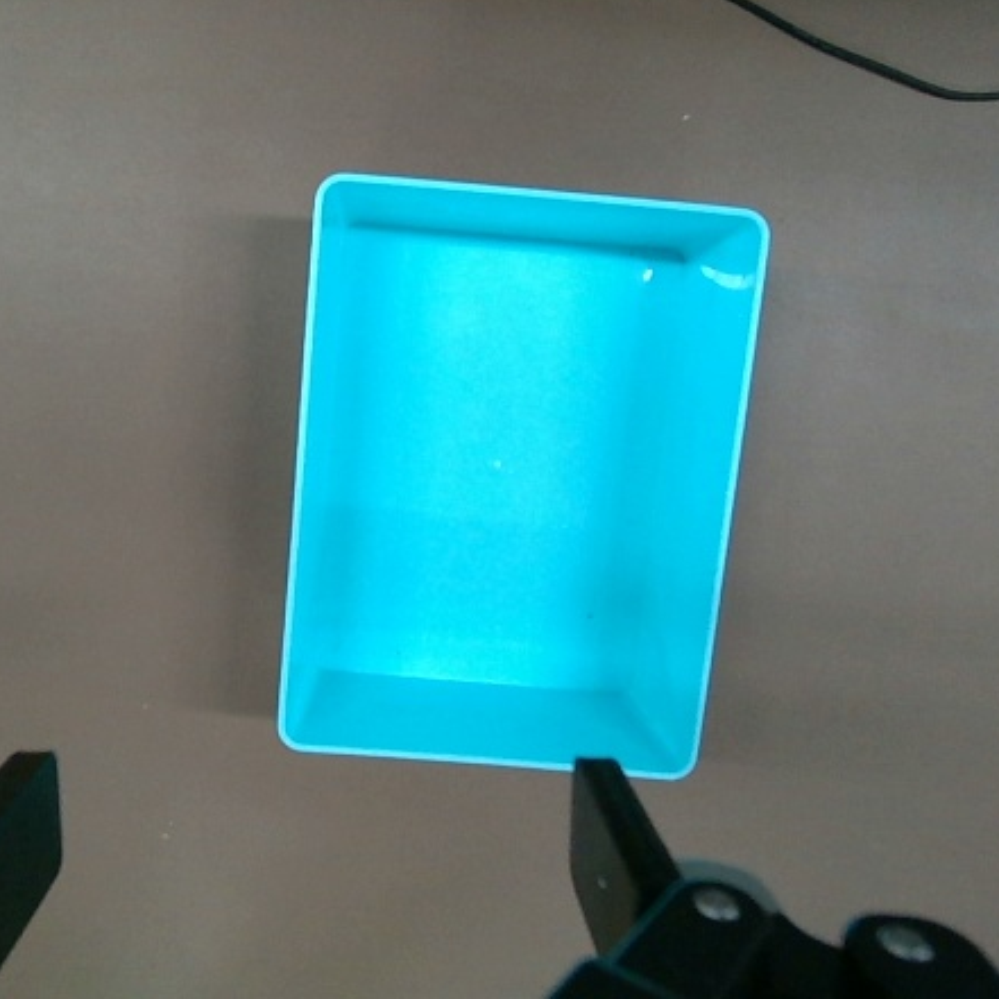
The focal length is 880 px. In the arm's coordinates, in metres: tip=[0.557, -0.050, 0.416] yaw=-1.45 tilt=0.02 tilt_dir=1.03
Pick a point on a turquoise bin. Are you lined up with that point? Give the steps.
Turquoise bin: at (524, 388)
Spot straight below the gripper: (369, 484)
Error right in the image ≈ 0.101 m
Error up in the image ≈ 0.062 m
Image right, in the arm's axes = (cos(yaw), sin(yaw)) = (cos(-1.45), sin(-1.45)) = (0.121, -0.993)
Image up, in the arm's axes = (-sin(yaw), cos(yaw)) = (0.993, 0.121)
Move = error right × image right + error up × image up = 0.101 × (0.121, -0.993) + 0.062 × (0.993, 0.121) = (0.074, -0.093) m
Goal = tip + move = (0.557, -0.050) + (0.074, -0.093) = (0.631, -0.143) m
Distance to move = √(0.074² + (-0.093)²) = 0.119 m
Lined up (within 0.02 m)? 0.119 ≥ 0.02, so no
